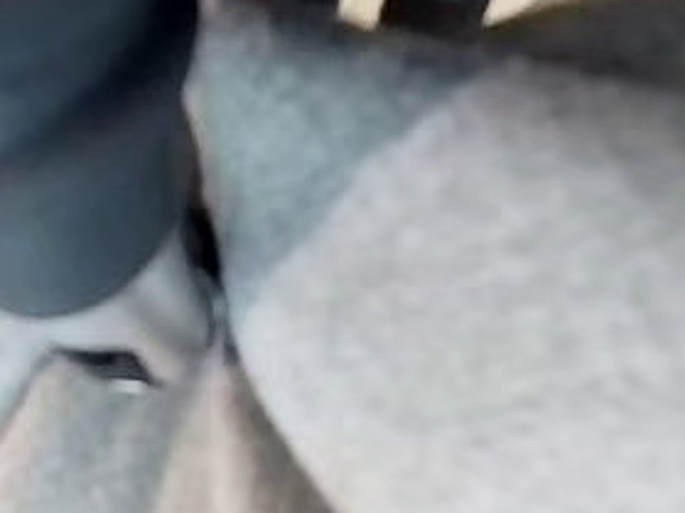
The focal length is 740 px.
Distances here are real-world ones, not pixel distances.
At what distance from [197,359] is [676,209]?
6.2cm

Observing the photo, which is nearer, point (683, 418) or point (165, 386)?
point (683, 418)

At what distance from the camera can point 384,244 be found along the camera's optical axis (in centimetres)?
9.8

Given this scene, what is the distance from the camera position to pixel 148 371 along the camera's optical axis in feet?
0.35

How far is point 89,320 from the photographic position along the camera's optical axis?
95mm

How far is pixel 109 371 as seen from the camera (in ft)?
0.36

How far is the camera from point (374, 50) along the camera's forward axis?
0.11m

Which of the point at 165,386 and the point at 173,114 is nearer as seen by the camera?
the point at 173,114

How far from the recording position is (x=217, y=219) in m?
0.11

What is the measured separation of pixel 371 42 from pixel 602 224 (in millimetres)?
39

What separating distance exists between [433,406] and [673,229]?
0.106ft

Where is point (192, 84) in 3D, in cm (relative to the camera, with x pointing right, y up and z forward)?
(-2.1, 2.5, 10.4)

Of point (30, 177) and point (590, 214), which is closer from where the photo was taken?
point (30, 177)

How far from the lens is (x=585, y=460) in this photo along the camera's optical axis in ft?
0.29

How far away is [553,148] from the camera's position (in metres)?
0.10

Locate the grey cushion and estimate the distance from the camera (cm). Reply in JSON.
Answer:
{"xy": [504, 470], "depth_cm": 9.0}

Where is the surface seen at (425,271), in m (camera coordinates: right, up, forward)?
(0.010, -0.002, 0.097)
